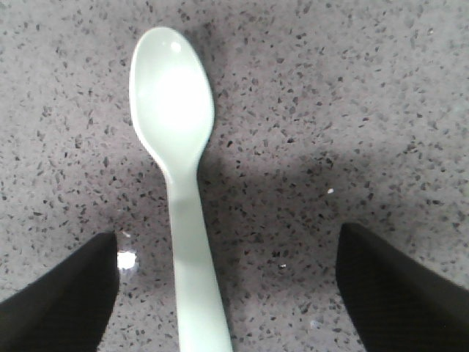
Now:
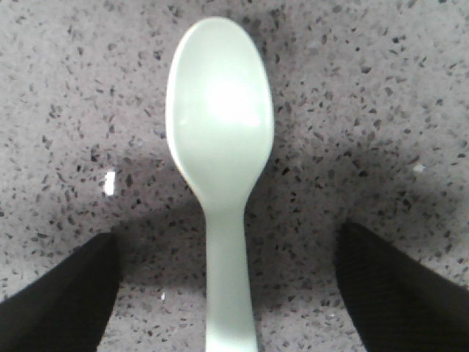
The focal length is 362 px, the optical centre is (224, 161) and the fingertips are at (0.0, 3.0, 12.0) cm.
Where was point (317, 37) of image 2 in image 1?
[241, 40]
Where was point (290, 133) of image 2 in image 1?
[230, 113]
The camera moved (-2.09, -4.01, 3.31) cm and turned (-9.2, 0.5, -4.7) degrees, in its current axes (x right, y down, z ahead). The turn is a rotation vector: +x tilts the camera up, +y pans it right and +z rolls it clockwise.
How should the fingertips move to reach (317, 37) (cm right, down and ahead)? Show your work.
Same point in image 1: (241, 40)
Lens distortion: small
Corrected for the turn = (241, 40) rotated by (9.2, -0.5, 4.7) degrees = (252, -27)
Shift in x = 252 − 317 = -65 px
Pixels from centre = 252 − 224 = 28 px
Depth = (focal length × move right − pixels from centre × move ahead) ÷ shift = (362 × (-2.09) − 28 × 3.31) ÷ (-65) = (-756.58 − 92.68) ÷ (-65) = -849.26 ÷ (-65) = 13.1 cm
Right of the camera = (x − centre x) × depth ÷ focal length = (317 − 224) × 13.1 ÷ 362 = 3.4 cm
Down from the camera = (y − centre y) × depth ÷ focal length = (37 − 161) × 13.1 ÷ 362 = -4.5 cm
Offset = (right, down, depth) − fingertips = (3.4, -4.5, 13.1) − (0.0, 3.0, 12.0) = (3.4, -7.5, 1.1) cm
Between the fingers? no
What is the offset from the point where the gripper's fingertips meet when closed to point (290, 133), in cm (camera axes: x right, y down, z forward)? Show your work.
Same point in image 1: (230, 113)
Lens distortion: small
Corrected for the turn = (230, 113) rotated by (9.2, -0.5, 4.7) degrees = (233, 53)
Shift in y = 53 − 133 = -80 px
Pixels from centre = 53 − 161 = -108 px
Depth = (focal length × move down − pixels from centre × move ahead) ÷ shift = (362 × (-4.01) − (-108) × 3.31) ÷ (-80) = (-1451.62 − (-357.48)) ÷ (-80) = -1094.14 ÷ (-80) = 13.7 cm
Right of the camera = (x − centre x) × depth ÷ focal length = (290 − 224) × 13.7 ÷ 362 = 2.5 cm
Down from the camera = (y − centre y) × depth ÷ focal length = (133 − 161) × 13.7 ÷ 362 = -1.1 cm
Offset = (right, down, depth) − fingertips = (2.5, -1.1, 13.7) − (0.0, 3.0, 12.0) = (2.5, -4.1, 1.7) cm
Between the fingers? no
